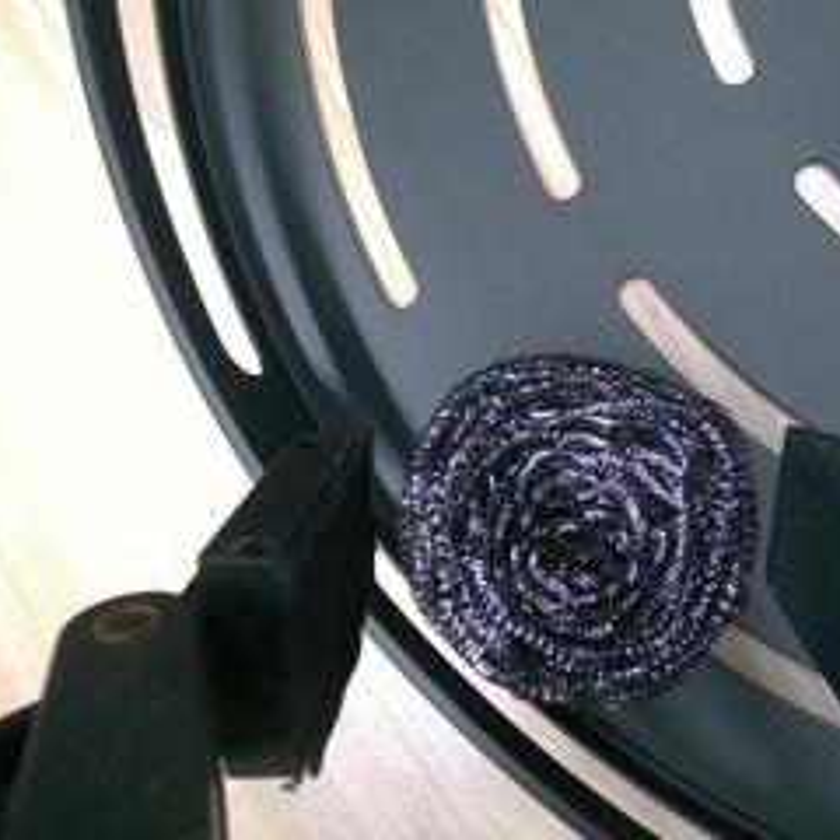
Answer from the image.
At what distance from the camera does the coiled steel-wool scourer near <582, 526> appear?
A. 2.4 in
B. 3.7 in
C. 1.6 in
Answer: B. 3.7 in
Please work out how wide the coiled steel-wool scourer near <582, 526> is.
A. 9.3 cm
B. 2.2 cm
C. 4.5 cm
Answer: C. 4.5 cm
